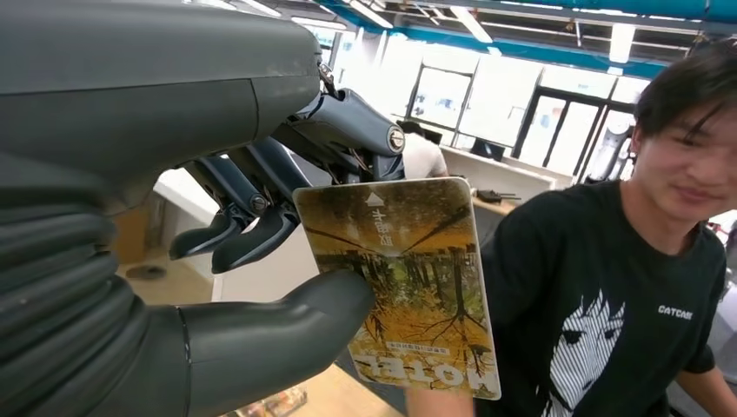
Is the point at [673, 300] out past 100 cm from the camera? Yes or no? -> no
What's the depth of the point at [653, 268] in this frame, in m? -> 0.56 m
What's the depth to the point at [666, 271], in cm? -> 56 cm
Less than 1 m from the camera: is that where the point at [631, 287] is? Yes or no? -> yes
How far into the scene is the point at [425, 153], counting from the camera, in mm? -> 2357 mm
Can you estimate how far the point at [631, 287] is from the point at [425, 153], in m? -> 1.86 m
